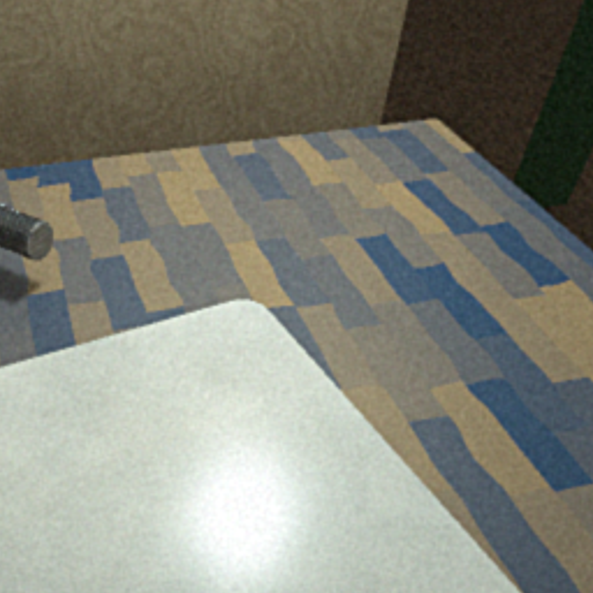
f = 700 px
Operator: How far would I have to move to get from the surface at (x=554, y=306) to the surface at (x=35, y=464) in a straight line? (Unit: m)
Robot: That's roughly 0.260 metres.
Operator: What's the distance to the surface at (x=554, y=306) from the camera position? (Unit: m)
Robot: Maybe 0.375 metres.
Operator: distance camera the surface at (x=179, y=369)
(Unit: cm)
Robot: The surface at (x=179, y=369) sits about 30.4 centimetres away.
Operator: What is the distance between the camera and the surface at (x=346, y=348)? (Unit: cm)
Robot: 33.1 centimetres.
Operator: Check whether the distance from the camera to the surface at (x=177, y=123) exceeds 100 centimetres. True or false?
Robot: False.
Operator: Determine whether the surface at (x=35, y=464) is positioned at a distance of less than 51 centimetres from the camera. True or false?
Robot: True.
